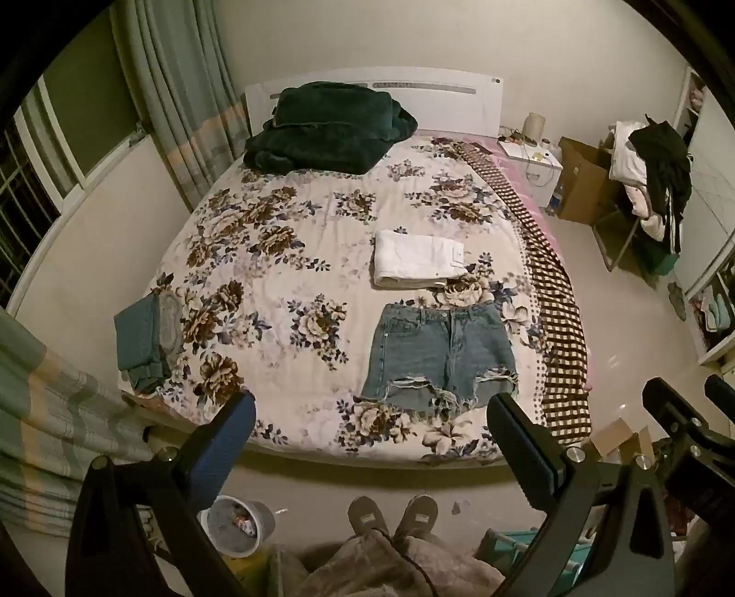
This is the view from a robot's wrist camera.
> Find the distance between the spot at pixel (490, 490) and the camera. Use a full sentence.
As far as I can tell, the spot at pixel (490, 490) is 1.042 m from the camera.
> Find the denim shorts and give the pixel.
(438, 356)
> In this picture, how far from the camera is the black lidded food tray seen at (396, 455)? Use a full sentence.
There isn't a black lidded food tray in this view.
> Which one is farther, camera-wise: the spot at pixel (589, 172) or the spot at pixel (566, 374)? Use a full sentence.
Between the spot at pixel (566, 374) and the spot at pixel (589, 172), the one that lies farther from the camera is the spot at pixel (589, 172).
